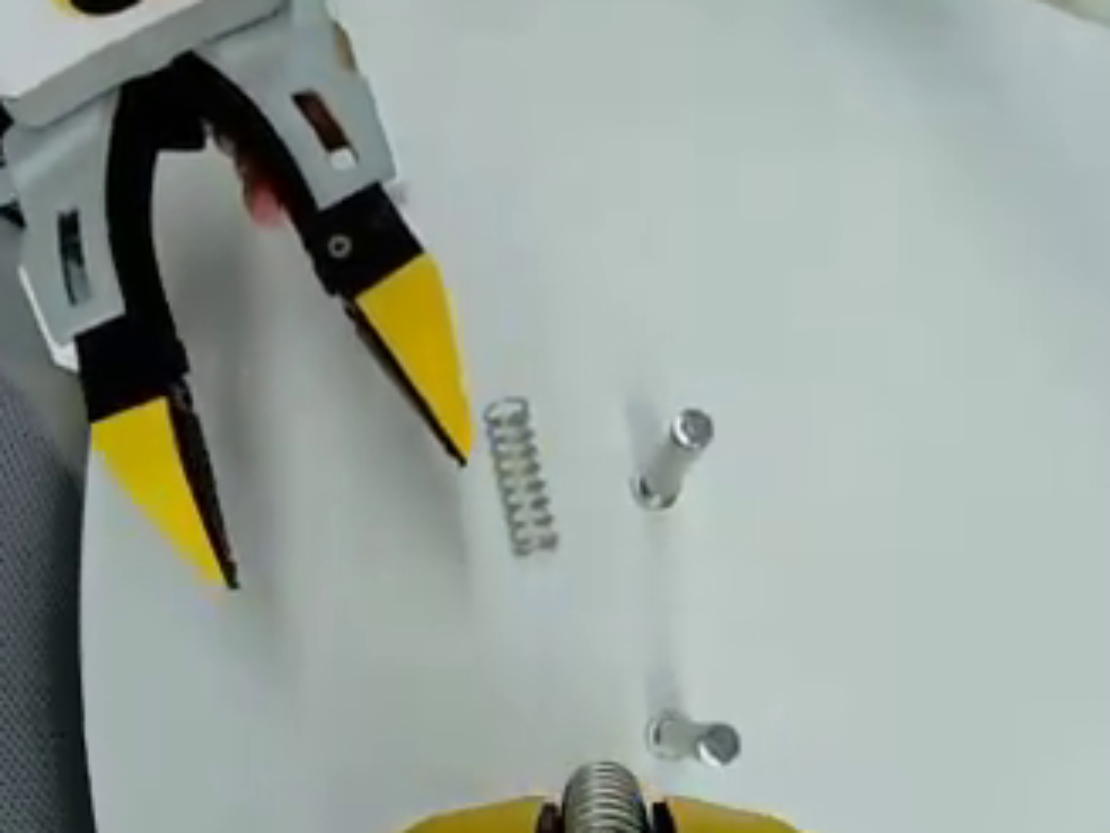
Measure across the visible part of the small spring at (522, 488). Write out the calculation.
Real size ≈ 5.6 cm
Opposite edges: (503, 402), (537, 554)
Size in pixels = √((537 - 503)² + (554 - 402)²) = 156 px
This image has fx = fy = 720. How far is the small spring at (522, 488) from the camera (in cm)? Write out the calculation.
Distance = focal length × real size / size in pixels = 720 × 5.6 / 156 = 25.8 cm
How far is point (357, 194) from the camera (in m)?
0.153
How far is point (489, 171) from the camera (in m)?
0.288
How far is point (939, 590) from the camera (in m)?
0.247
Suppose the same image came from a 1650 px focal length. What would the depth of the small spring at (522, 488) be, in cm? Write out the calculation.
Distance = focal length × real size / size in pixels = 1650 × 5.6 / 156 = 59.2 cm
